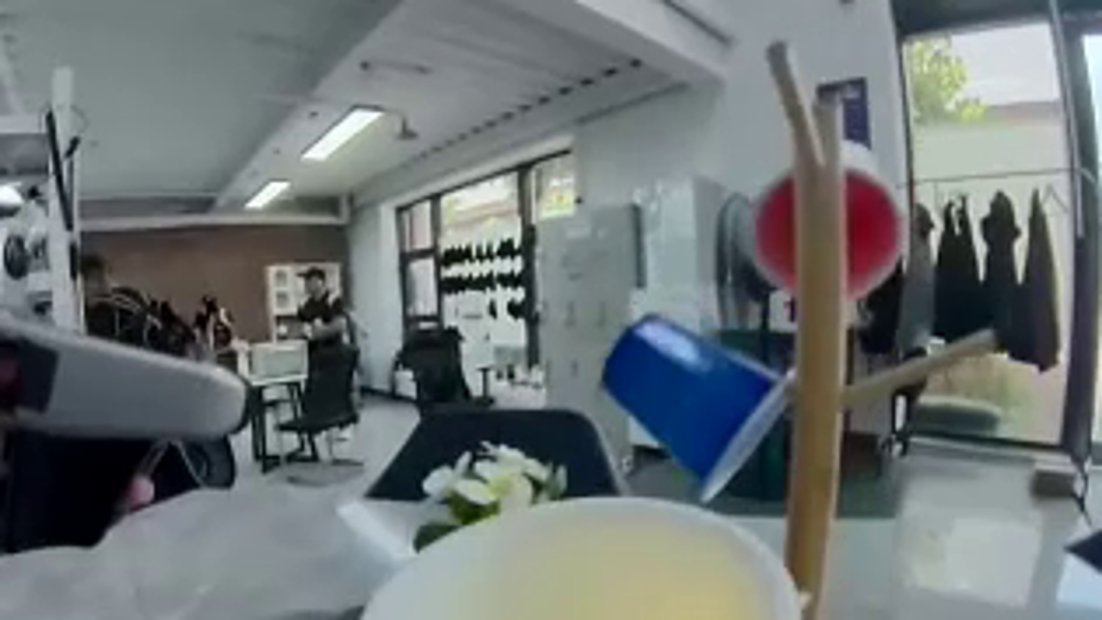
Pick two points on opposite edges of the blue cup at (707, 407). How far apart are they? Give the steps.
Physical size ≈ 8.1 cm
Endpoints: (623, 334), (755, 449)
Size in pixels = √((755 - 623)² + (449 - 334)²) = 175 px
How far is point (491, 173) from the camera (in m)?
4.874
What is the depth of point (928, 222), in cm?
232.9
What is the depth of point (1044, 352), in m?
1.866
